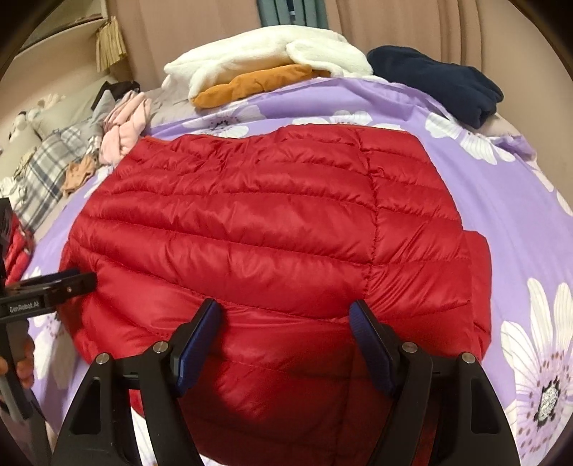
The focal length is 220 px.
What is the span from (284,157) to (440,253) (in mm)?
120

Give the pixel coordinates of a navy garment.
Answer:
(437, 82)

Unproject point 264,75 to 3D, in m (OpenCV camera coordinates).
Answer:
(-0.049, -0.387, 0.389)

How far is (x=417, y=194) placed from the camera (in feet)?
0.40

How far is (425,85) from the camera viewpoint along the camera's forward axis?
0.982 ft

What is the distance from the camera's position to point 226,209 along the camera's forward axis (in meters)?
0.12

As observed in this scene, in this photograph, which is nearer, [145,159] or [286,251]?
[286,251]

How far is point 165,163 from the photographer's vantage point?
0.587 ft

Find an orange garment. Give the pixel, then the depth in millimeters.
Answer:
[251,85], 406 millimeters

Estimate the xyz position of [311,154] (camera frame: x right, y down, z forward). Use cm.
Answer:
(1.8, -6.4, 14.4)

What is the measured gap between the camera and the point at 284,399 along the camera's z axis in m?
0.08

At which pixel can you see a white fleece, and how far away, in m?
(265, 57), 0.383 m

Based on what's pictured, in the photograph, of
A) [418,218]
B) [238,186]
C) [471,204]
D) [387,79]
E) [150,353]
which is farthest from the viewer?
[387,79]

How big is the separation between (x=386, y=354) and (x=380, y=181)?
0.10 metres

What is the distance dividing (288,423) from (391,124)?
0.47 m

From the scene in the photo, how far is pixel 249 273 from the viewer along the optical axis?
0.360 feet

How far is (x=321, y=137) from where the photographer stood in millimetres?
158

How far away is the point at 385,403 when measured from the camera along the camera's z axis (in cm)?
7.1

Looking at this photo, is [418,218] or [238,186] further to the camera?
[238,186]

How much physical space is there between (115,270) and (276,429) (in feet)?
0.48
